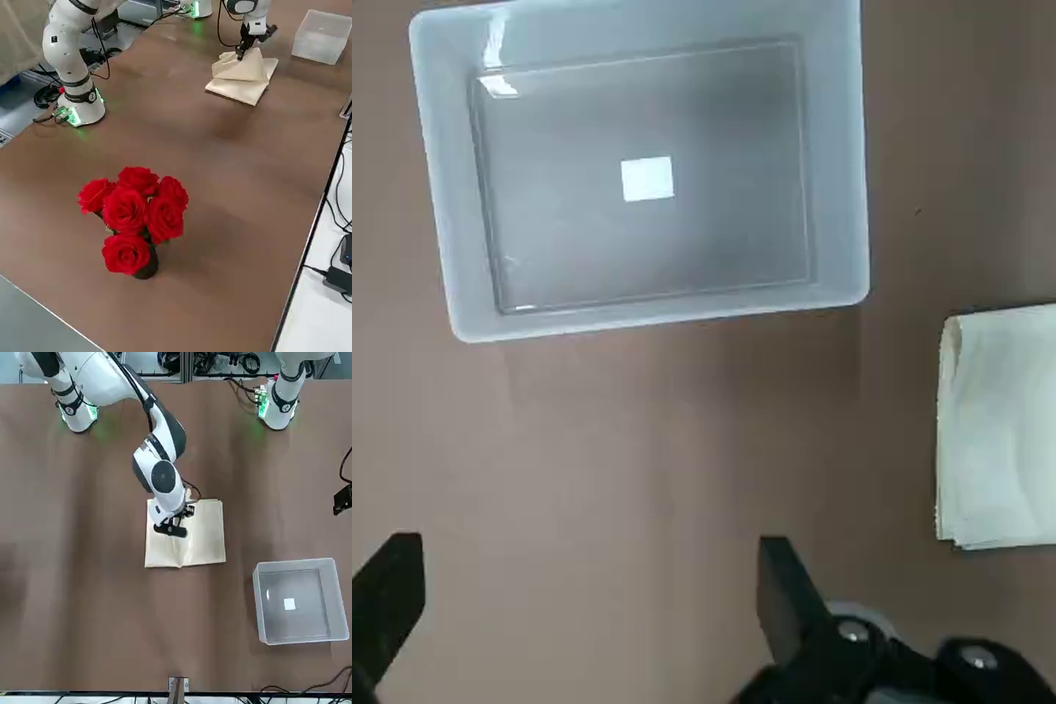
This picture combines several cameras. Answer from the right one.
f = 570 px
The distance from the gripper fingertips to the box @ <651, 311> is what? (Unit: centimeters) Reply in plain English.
The fingertips are 33.0 cm from the box @ <651, 311>.
